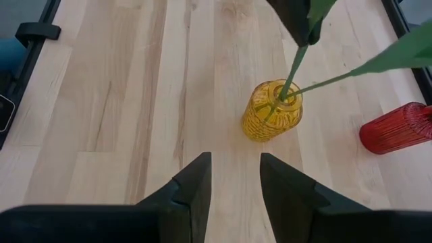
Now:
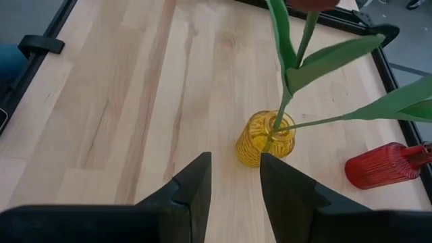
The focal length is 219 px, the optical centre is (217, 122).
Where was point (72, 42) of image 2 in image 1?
[68, 26]
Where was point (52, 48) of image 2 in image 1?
[49, 34]
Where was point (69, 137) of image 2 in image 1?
[77, 122]
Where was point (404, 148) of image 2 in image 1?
[424, 107]
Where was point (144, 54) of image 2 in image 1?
[142, 32]
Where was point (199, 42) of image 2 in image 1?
[198, 14]
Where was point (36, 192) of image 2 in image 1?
[51, 177]
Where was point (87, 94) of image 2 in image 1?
[89, 79]
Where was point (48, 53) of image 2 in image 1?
[46, 40]
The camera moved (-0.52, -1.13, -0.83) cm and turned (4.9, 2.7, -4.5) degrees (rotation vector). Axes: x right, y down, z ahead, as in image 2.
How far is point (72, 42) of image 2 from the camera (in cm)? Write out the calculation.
Match in image 1: (68, 26)
Lens distortion: small
Without the rotation = (68, 26) rotated by (-4.9, -2.7, 4.5) degrees = (65, 33)
Shift in y = 33 - 42 = -9 px, too small to triangulate
Estimated depth ≈ 38.0 cm
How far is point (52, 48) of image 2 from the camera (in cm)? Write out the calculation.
Match in image 1: (49, 34)
Lens distortion: small
Without the rotation = (49, 34) rotated by (-4.9, -2.7, 4.5) degrees = (45, 39)
Shift in y = 39 - 48 = -9 px, too small to triangulate
Estimated depth ≈ 35.7 cm
